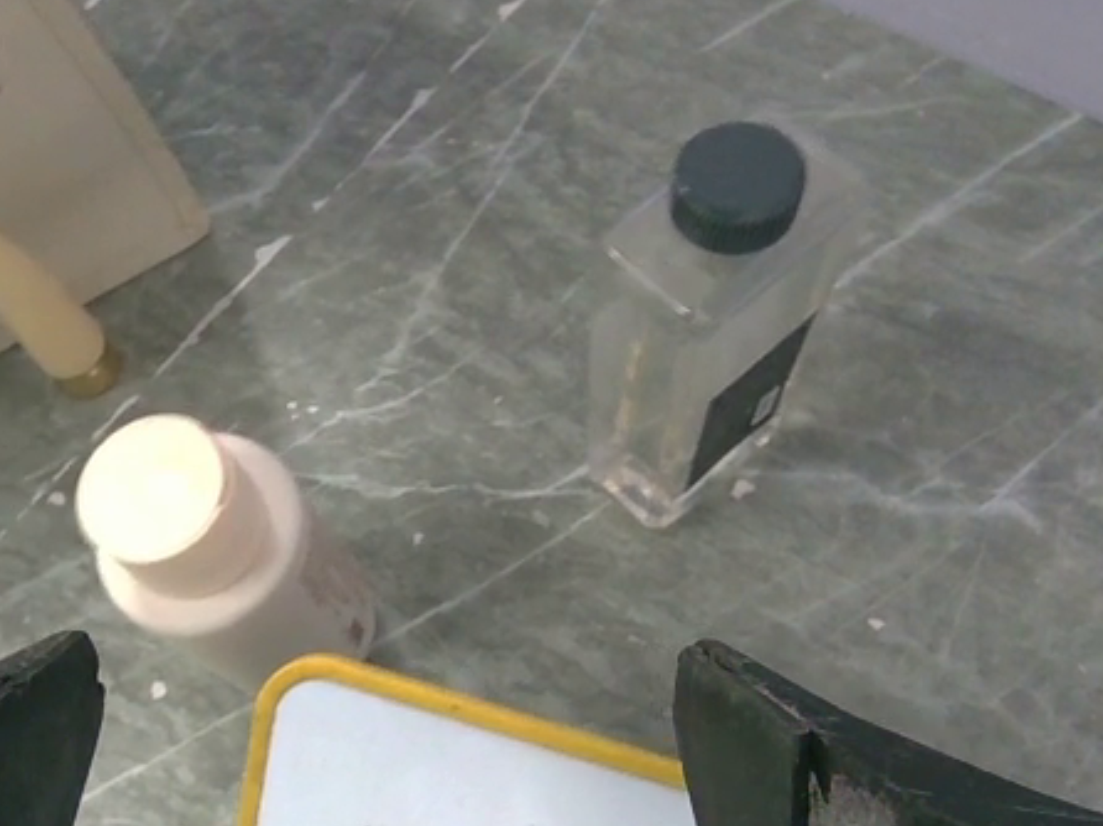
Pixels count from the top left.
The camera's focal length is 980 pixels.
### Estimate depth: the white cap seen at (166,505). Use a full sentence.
The white cap seen at (166,505) is at a depth of 11 in.

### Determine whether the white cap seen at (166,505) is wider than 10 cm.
No

